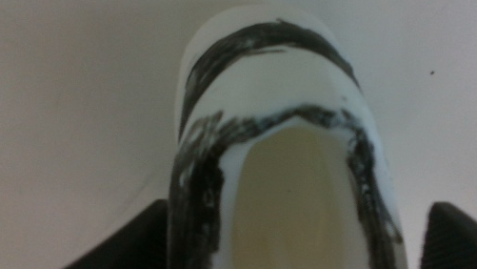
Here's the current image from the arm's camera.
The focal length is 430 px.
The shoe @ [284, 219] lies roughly 1.1 in from the fingertips.
